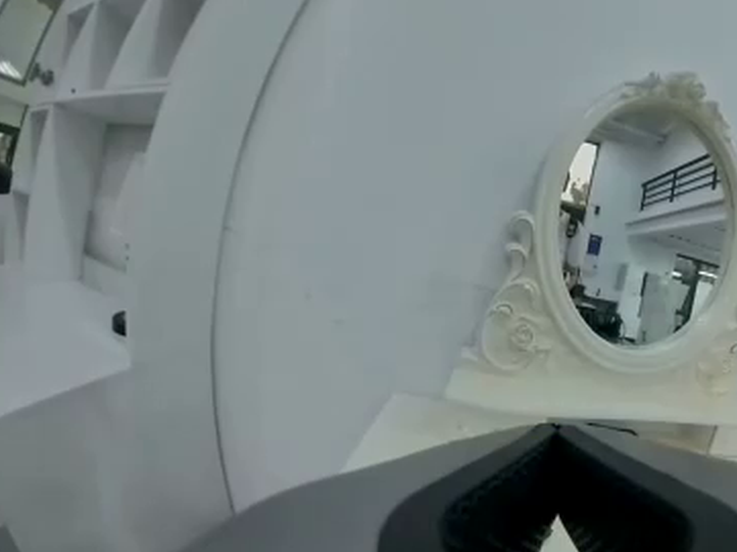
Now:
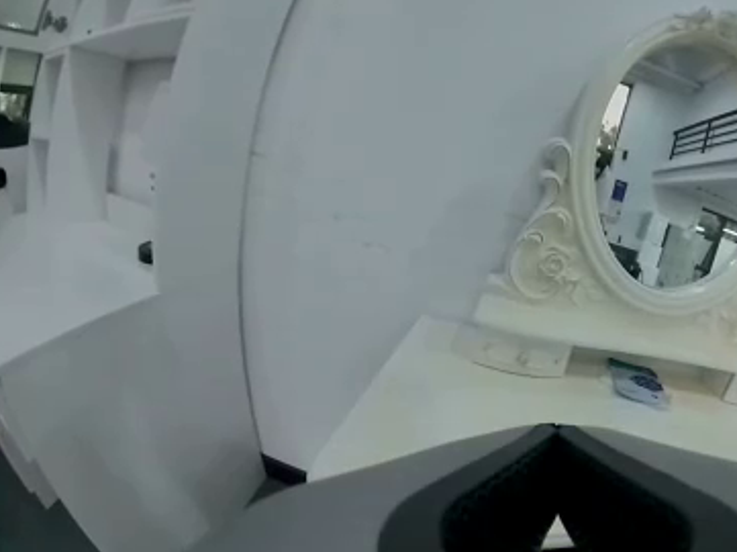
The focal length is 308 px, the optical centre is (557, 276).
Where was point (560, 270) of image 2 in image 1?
[531, 340]
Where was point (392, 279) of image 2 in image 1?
[364, 355]
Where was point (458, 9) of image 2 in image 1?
[421, 87]
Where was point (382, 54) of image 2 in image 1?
[349, 132]
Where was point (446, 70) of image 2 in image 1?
[410, 148]
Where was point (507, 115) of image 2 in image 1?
[470, 190]
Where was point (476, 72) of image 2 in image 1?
[440, 149]
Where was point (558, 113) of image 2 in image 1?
[520, 186]
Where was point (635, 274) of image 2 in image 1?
[614, 330]
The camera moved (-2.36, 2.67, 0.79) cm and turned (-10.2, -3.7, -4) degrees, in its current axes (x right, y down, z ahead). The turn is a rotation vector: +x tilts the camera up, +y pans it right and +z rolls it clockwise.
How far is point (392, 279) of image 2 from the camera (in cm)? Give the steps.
Match in image 1: (364, 355)
Lens distortion: too large to triangulate
Depth ≈ 62.5 cm
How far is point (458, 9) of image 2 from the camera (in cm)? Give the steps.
Match in image 1: (421, 87)
Lens distortion: too large to triangulate
Depth ≈ 50.8 cm
